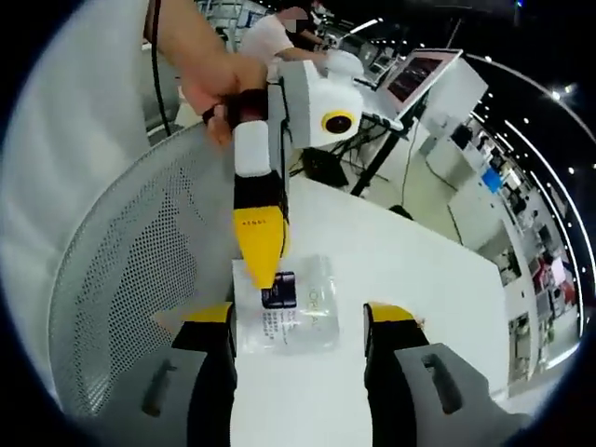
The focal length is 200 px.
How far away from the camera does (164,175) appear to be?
0.150m

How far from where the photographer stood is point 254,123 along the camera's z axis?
0.337 ft

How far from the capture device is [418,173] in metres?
2.630

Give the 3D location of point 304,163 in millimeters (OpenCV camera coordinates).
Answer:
(47, -487, 1667)

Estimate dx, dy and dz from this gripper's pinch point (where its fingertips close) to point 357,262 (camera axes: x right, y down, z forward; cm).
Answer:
(9.3, 2.3, 21.5)

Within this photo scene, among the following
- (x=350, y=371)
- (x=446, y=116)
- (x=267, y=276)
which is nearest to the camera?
(x=267, y=276)

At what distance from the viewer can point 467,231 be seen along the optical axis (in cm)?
198.4

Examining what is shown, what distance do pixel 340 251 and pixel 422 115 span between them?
445.9 centimetres

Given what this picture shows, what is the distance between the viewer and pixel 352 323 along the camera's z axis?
271 mm

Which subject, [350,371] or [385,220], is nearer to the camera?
[350,371]

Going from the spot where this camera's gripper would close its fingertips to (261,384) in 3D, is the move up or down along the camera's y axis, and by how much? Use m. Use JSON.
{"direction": "down", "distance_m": 0.154}

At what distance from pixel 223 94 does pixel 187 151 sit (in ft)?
0.227

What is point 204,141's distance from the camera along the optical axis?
0.187 meters

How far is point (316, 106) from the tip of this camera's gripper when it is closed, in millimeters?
140

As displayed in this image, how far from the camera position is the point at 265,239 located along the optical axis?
0.100m

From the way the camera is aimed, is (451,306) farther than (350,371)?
Yes

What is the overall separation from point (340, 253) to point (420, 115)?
14.624 ft

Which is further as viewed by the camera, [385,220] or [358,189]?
[358,189]

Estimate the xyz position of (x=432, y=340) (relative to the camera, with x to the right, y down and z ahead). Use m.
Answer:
(0.282, 0.256, 0.286)

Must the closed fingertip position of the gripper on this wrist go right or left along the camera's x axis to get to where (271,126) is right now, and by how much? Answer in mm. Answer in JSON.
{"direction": "left", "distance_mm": 28}

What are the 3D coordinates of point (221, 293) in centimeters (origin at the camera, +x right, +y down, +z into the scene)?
(-10.8, 10.2, 24.2)

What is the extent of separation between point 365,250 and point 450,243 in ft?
1.294

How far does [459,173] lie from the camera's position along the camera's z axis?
271.3 centimetres

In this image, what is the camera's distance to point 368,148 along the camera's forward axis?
1.881 metres

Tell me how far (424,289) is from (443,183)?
3.618m

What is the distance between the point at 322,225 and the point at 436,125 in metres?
4.441

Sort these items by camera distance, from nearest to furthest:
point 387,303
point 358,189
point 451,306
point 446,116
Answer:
point 387,303
point 451,306
point 358,189
point 446,116
